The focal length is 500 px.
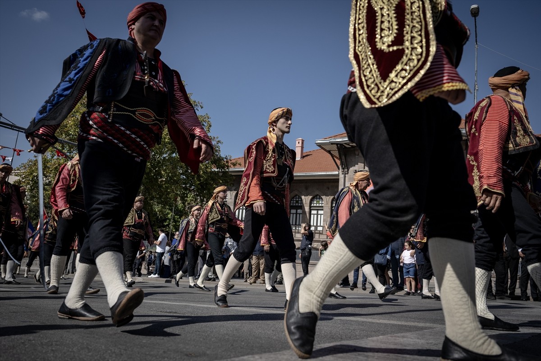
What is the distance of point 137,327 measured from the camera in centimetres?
283

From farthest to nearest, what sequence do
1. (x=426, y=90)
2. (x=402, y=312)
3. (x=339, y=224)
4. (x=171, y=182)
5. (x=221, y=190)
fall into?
(x=171, y=182)
(x=221, y=190)
(x=339, y=224)
(x=402, y=312)
(x=426, y=90)

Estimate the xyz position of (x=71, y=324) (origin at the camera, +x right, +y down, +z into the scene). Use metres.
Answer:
(-1.14, 0.83, 2.86)

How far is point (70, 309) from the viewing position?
10.3 ft

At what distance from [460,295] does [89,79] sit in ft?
8.45

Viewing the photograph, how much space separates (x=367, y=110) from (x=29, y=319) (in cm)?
238

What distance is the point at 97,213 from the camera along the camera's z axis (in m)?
2.93

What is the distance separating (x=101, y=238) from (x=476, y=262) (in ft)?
9.67

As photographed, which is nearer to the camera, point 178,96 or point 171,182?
point 178,96

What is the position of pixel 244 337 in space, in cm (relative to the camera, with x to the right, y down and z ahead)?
(-14, 81, 258)

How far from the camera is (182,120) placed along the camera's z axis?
3609mm

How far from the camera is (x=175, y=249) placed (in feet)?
62.6

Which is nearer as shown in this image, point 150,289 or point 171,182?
point 150,289

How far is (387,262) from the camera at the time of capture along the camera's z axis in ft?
43.8

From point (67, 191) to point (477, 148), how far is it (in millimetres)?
5547

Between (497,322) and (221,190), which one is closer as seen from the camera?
(497,322)

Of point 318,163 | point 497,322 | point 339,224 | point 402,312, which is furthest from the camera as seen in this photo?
point 318,163

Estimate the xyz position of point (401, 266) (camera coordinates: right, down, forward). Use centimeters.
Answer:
(431, 285, 1641)

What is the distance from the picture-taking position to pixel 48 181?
107 feet

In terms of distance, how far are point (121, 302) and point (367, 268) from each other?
19.8 ft

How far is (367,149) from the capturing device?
212cm

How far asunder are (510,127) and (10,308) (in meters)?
4.03

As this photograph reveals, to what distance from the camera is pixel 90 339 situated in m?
2.34
